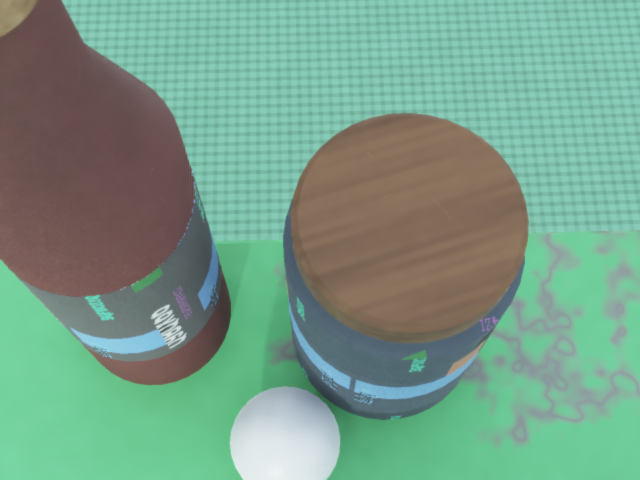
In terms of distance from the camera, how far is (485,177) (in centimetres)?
25.5

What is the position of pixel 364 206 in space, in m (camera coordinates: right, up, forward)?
(0.012, 0.009, 0.252)

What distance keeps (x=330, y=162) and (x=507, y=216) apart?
0.05 m

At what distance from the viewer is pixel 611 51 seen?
4.374 feet

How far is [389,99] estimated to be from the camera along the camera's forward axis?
51.35 inches

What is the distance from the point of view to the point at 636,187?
1.25m

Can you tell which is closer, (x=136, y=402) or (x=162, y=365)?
(x=162, y=365)

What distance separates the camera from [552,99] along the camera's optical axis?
130.4 centimetres

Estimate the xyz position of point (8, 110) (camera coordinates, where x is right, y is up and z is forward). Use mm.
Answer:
(-63, 26, 183)

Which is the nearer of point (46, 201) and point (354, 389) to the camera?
point (46, 201)

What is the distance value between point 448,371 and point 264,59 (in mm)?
1094

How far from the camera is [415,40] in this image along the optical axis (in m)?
1.34

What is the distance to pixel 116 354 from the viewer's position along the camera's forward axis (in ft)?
1.02

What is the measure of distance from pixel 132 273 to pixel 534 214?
1.05 m

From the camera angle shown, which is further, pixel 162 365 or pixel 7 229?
pixel 162 365

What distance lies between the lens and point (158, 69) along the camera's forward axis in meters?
1.32

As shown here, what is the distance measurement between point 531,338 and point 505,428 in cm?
3.8

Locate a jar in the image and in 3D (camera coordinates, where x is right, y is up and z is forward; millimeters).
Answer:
(400, 261), at (22, -6, 246)
